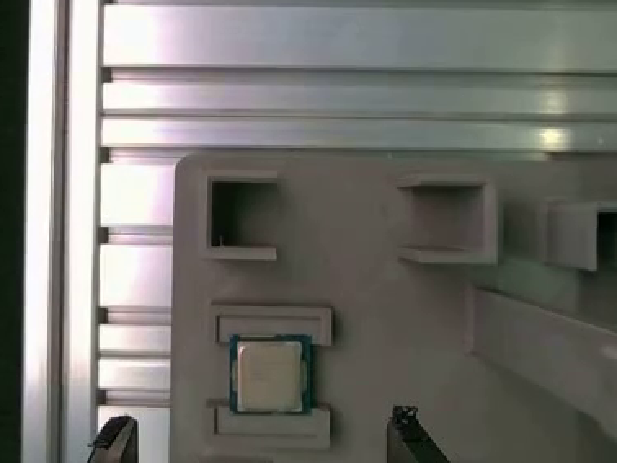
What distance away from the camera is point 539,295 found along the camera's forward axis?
1.091 feet

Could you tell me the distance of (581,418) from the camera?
338 mm

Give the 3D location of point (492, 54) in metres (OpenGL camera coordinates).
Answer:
(0.091, 0.089, -0.331)

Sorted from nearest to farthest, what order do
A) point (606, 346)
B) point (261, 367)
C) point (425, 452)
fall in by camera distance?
1. point (425, 452)
2. point (606, 346)
3. point (261, 367)

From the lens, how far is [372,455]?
325mm

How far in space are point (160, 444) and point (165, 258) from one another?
91 mm

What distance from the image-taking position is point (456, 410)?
32.9 cm

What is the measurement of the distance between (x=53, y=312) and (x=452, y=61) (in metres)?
0.236

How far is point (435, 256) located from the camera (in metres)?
0.284

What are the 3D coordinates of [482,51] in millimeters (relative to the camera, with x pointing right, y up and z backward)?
(87, 91, -331)

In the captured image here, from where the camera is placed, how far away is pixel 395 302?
32.3 cm

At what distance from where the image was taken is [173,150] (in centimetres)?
31.6

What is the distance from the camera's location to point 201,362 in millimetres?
313

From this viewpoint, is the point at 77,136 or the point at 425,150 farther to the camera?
the point at 425,150

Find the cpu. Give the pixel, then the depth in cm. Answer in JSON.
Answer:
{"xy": [270, 374], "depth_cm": 30.4}

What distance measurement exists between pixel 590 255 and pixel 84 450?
25.0 cm

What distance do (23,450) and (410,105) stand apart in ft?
0.848

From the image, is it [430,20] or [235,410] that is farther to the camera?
[430,20]

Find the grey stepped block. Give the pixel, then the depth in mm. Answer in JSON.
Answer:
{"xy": [389, 325], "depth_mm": 323}
